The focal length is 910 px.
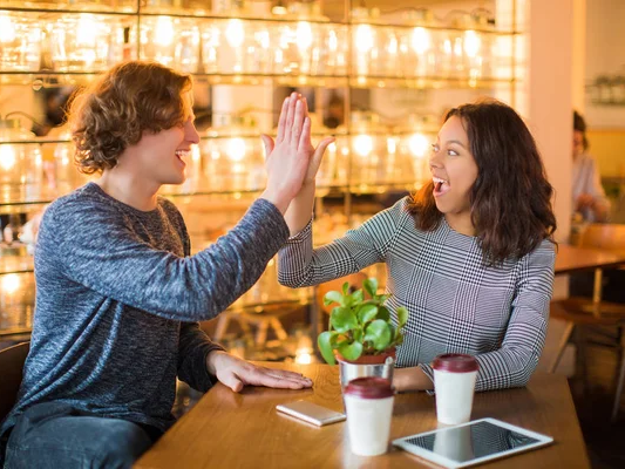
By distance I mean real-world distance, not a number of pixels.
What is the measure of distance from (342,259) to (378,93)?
34.3 ft

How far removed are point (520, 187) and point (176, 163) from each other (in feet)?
2.78

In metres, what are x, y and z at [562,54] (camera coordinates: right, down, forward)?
(1.42, -1.02, 5.18)

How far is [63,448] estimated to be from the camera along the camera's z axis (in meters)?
1.75

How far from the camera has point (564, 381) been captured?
2071 mm

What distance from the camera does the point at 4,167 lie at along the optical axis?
12.1ft

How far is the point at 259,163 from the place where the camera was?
4475mm

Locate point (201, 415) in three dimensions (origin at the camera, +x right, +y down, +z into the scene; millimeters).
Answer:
(-222, 361, 1815)

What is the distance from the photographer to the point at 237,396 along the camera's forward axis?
195 centimetres

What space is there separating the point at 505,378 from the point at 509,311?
0.25m

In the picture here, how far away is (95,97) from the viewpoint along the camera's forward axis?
6.86 ft

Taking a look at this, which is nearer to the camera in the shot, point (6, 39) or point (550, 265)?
point (550, 265)

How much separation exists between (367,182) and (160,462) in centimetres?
339

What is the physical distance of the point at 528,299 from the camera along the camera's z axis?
2.12m

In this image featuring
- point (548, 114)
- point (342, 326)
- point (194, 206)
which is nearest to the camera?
point (342, 326)

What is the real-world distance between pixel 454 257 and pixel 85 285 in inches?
35.2

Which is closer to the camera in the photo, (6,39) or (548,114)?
(6,39)

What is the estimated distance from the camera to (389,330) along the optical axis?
66.4 inches

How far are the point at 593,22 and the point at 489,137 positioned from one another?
9313 mm

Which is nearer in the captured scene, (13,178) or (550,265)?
(550,265)

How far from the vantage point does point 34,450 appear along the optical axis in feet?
5.90

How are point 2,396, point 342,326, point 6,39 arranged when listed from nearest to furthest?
point 342,326 < point 2,396 < point 6,39

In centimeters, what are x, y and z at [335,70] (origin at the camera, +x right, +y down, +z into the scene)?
(12, -83, 462)
